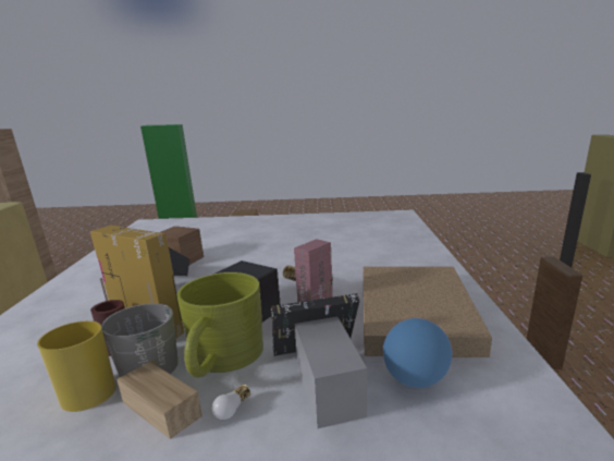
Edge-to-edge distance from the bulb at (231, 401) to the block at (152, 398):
10 millimeters
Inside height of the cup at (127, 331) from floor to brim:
47 millimeters
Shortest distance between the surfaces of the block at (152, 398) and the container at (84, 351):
17 millimeters
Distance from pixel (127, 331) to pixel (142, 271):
61 millimeters
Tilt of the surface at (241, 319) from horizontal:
89°
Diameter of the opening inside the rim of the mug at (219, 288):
73 millimeters
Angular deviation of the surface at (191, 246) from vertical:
0°
